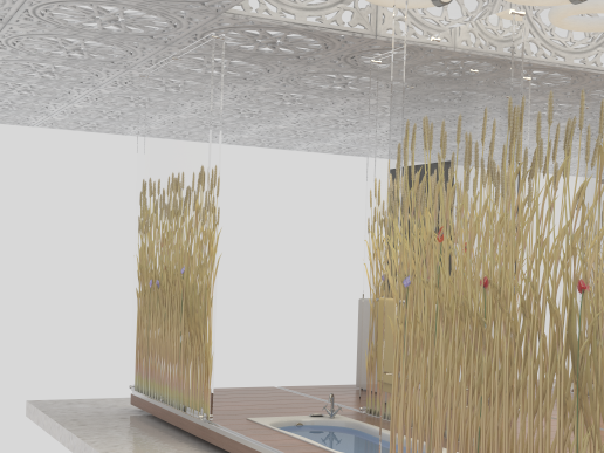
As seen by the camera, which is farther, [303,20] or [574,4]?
[303,20]

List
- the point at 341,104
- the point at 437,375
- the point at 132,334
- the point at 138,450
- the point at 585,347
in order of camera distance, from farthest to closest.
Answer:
the point at 341,104, the point at 132,334, the point at 138,450, the point at 437,375, the point at 585,347

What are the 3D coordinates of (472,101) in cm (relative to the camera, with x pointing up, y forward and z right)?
(50, 414, 68)

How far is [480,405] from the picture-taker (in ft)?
13.0

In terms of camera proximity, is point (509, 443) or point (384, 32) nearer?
point (509, 443)

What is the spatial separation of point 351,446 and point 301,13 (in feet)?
10.4

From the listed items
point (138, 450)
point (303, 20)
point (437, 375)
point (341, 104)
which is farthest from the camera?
point (341, 104)

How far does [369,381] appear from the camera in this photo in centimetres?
745

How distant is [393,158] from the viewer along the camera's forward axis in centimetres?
471

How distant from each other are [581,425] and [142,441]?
4.26 meters

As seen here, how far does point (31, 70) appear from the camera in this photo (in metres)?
9.88

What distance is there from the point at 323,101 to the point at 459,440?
7.13 m

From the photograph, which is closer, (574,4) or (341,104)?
(574,4)

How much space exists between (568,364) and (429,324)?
3.06 feet

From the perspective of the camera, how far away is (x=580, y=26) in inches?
140

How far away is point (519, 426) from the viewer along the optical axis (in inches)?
147

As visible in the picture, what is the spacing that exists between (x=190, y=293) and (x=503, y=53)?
3838mm

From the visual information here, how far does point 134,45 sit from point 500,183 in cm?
522

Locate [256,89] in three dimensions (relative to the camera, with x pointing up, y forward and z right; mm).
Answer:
(1351, 10404, -438)

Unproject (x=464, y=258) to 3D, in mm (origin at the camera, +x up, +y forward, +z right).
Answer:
(-127, 4135, 651)

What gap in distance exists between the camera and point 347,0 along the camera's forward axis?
7.78 metres

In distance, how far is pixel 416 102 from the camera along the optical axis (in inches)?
179

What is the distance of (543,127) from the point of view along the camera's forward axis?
3702 millimetres
